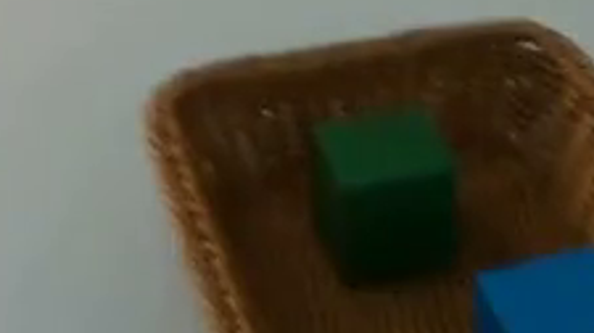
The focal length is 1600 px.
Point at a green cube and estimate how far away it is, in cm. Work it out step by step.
Position in the image: (384, 162)
Endpoints: (375, 116), (395, 278)
Span in the image = √((395 - 375)² + (278 - 116)²) = 163 px
Real span ≈ 6.8 cm
Distance from the camera = focal length × real span / span in the image = 1600 × 6.8 / 163 = 66.7 cm
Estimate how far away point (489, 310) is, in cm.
57.7
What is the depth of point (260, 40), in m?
0.835
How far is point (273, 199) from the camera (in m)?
0.712
